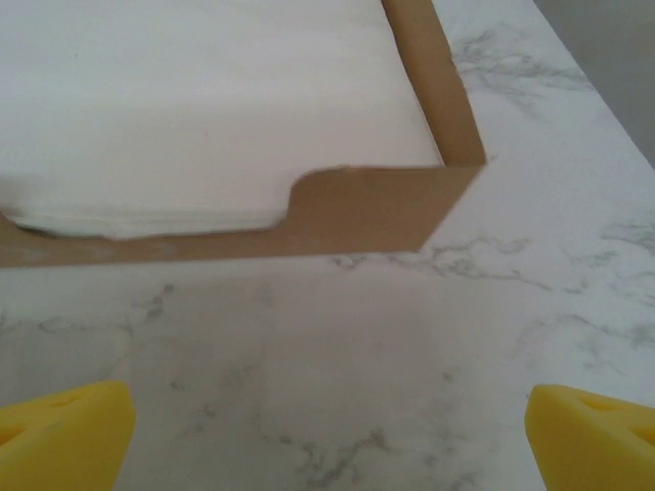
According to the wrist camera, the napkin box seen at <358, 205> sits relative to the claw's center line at 26 millimetres up.
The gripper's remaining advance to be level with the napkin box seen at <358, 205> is 63 millimetres.
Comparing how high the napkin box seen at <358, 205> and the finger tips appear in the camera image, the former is higher.
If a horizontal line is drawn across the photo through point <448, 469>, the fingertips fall above it.
